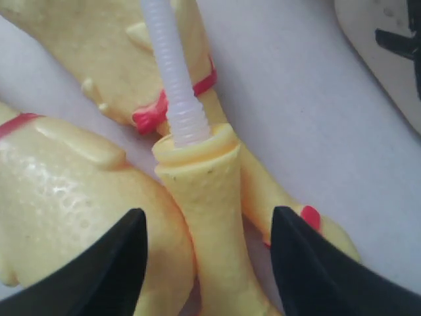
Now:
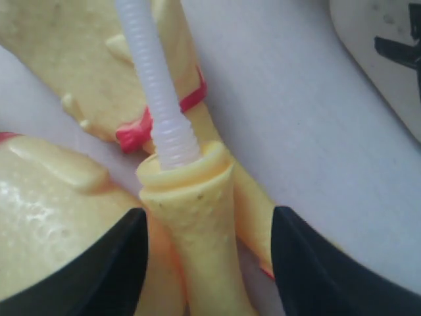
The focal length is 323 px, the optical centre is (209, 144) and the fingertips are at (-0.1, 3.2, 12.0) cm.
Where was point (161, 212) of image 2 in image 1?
[175, 186]
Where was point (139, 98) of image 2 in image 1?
[155, 83]
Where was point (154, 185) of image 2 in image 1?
[169, 161]
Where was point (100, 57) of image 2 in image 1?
[120, 44]
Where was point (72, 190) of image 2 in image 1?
[94, 166]
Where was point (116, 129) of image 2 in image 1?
[132, 112]
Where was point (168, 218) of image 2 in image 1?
[181, 191]
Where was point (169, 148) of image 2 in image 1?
[183, 128]
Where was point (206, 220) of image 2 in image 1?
[215, 193]
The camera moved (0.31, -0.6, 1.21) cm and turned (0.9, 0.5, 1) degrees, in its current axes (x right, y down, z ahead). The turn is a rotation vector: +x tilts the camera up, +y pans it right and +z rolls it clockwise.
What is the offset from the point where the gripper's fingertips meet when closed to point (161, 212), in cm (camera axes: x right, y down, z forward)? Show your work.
In image 1: (175, 186)
Lens distortion: small
Corrected for the turn = (175, 186) rotated by (-0.9, -0.5, -1) degrees = (173, 192)
Disparity in y = 192 − 212 = -20 px
Pixels from centre = 192 − 144 = 48 px
Depth = (focal length × move down − pixels from centre × move ahead) / disparity = (323 × (-0.6) − 48 × 1.21) / (-20) = (-193.8 − 58.08) / (-20) = -251.88 / (-20) = 12.6 cm
Right of the camera = (x − centre x) × depth / focal length = (161 − 209) × 12.6 / 323 = -1.9 cm
Down from the camera = (y − centre y) × depth / focal length = (212 − 144) × 12.6 / 323 = 2.7 cm
Offset = (right, down, depth) − fingertips = (-1.9, 2.7, 12.6) − (-0.1, 3.2, 12.0) = (-1.8, -0.5, 0.6) cm
Would the fingertips close on that exact spot? maybe
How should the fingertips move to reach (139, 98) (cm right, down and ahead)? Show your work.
In image 1: (155, 83)
Lens distortion: small
Corrected for the turn = (155, 83) rotated by (-0.9, -0.5, -1) degrees = (151, 89)
Disparity in x = 151 − 139 = 12 px
Pixels from centre = 151 − 209 = -58 px
Depth = (focal length × move right − pixels from centre × move ahead) / disparity = (323 × 0.31 − (-58) × 1.21) / 12 = (100.13 − (-70.18)) / 12 = 170.31 / 12 = 14.2 cm
Right of the camera = (x − centre x) × depth / focal length = (139 − 209) × 14.2 / 323 = -3.1 cm
Down from the camera = (y − centre y) × depth / focal length = (98 − 144) × 14.2 / 323 = -2.0 cm
Offset = (right, down, depth) − fingertips = (-3.1, -2.0, 14.2) − (-0.1, 3.2, 12.0) = (-3.0, -5.2, 2.2) cm
Would the fingertips close on that exact spot? no
